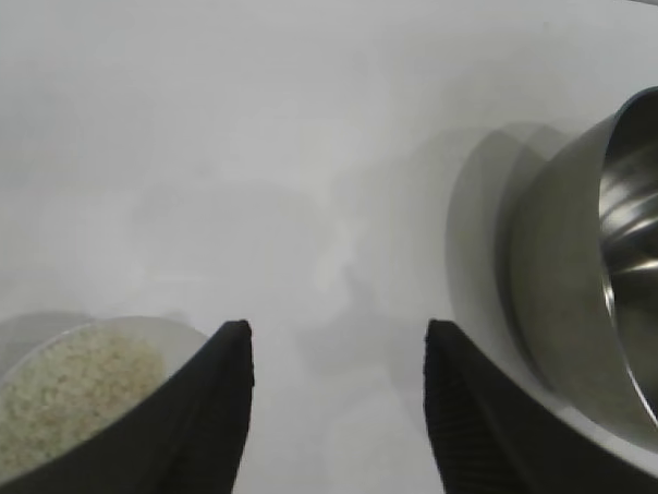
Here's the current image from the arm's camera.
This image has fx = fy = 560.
Any idea how far the spot at (82, 393) is from the spot at pixel (33, 248)? Reply in plain English.
roughly 7.3 centimeters

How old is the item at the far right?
Can't tell from a photo.

What's the z-distance of the spot at (82, 393) from the camera? Reply in plain English.
Maybe 16.3 centimeters.

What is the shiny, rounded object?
It looks like a metal bowl or cup.

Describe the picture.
Two dark gripper fingers reach over a pale surface, with a metal vessel on the right and a white dish of pale, grainy food at the lower left.

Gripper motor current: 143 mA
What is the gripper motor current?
143 mA

